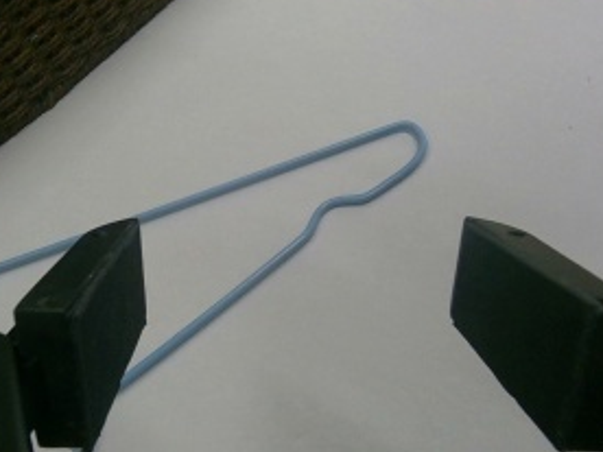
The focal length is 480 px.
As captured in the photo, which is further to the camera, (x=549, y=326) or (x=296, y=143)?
(x=296, y=143)

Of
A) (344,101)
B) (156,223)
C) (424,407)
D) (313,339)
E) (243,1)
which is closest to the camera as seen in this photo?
(424,407)

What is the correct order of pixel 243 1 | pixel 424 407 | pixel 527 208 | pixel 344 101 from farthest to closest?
pixel 243 1, pixel 344 101, pixel 527 208, pixel 424 407

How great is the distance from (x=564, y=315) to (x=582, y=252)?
158 mm

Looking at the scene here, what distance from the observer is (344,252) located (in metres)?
0.231

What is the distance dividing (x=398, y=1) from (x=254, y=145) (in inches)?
6.26

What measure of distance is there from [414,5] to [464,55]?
67 mm

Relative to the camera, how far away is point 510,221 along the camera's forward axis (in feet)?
0.744

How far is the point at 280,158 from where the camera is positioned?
27.5cm

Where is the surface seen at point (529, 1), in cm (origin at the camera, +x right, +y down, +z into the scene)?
(14.5, -14.4, 31.9)

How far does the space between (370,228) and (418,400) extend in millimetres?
84

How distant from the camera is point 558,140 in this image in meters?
0.249

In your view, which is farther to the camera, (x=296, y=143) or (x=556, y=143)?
(x=296, y=143)

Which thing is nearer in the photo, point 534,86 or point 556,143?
point 556,143

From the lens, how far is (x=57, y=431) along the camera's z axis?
67mm

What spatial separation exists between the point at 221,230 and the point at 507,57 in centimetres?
19.6

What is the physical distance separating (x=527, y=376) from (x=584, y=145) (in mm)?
201

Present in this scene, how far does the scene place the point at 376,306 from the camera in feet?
0.696

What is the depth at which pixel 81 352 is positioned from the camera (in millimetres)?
65

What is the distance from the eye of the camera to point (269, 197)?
0.259 meters

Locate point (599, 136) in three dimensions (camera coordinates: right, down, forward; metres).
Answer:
(0.144, -0.044, 0.246)

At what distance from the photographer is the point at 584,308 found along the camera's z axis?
0.235ft

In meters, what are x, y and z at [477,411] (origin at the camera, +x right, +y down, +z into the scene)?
(0.064, 0.069, 0.182)
